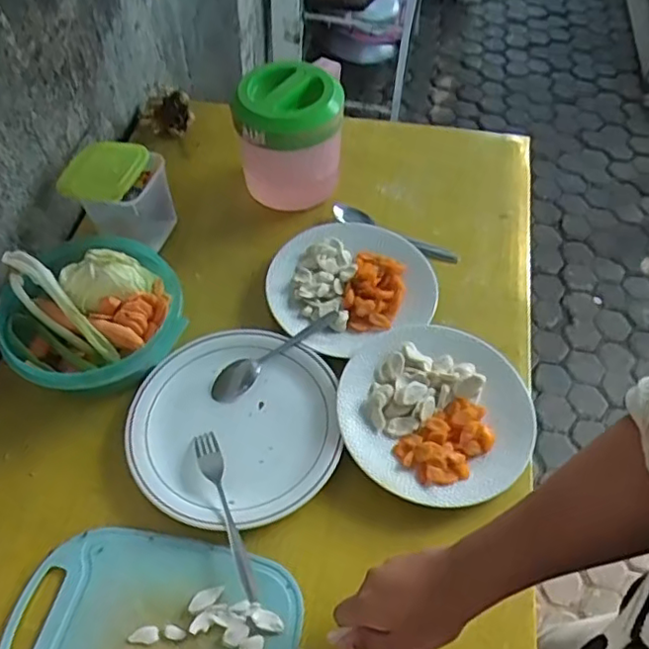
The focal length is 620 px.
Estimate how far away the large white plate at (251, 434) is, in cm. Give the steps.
Edge pixels: (124, 433), (340, 433)
Physical size ≈ 22.4 cm
Size in the image = 340 - 124 = 216 px
Distance = focal length * physical size / size in the image = 620 * 22.4 / 216 = 64.3 cm
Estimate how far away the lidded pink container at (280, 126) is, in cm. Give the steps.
Edge pixels: (287, 60), (288, 212)
Physical size ≈ 19.5 cm
Size in the image = sqrt((288 - 287)^2 + (212 - 60)^2) = 152 px
Distance = focal length * physical size / size in the image = 620 * 19.5 / 152 = 79.5 cm
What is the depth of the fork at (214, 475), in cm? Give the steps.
Edge pixels: (206, 433), (250, 603)
Physical size ≈ 16.7 cm
Size in the image = sqrt((250 - 206)^2 + (603 - 433)^2) = 176 px
Distance = focal length * physical size / size in the image = 620 * 16.7 / 176 = 58.8 cm
